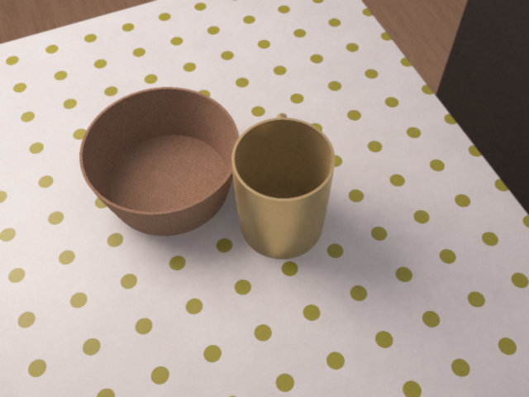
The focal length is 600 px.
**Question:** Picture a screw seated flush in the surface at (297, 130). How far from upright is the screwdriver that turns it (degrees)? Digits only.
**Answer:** 90

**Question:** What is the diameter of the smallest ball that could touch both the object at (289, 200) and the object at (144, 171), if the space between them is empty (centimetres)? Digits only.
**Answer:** 0.6

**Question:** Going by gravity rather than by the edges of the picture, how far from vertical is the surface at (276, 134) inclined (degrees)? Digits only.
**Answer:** 1

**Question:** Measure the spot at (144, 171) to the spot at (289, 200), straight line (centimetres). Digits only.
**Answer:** 20.3

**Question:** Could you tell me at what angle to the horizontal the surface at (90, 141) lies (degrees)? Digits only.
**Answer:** 80

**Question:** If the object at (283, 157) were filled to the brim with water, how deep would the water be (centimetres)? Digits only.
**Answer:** 10.1

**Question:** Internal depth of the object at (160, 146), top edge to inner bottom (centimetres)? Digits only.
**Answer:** 5.8

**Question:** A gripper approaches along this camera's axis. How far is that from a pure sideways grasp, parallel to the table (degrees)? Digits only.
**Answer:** 57

